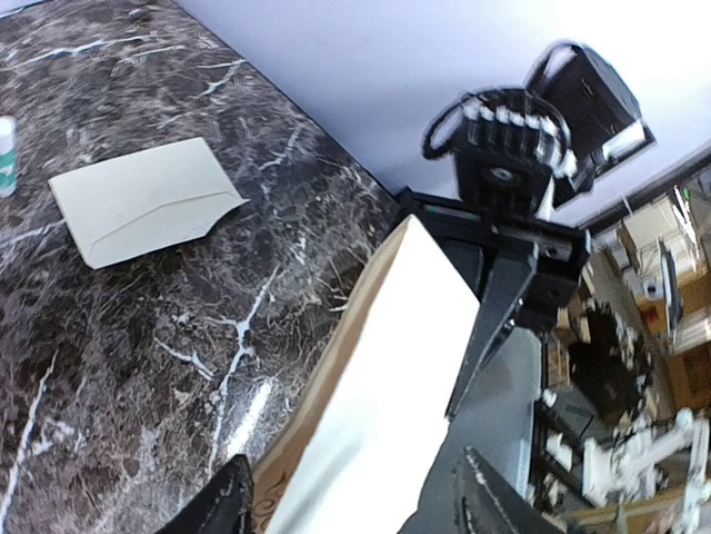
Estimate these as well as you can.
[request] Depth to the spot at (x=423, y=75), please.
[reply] 60.8 centimeters.
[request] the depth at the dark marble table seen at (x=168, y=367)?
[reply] 32.8 centimeters.
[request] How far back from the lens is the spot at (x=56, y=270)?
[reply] 28.8 centimeters.
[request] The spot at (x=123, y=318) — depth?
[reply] 31.9 centimeters.
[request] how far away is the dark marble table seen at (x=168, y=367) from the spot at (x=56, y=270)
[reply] 14.5 centimeters.
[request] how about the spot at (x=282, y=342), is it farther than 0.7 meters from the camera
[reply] Nope.
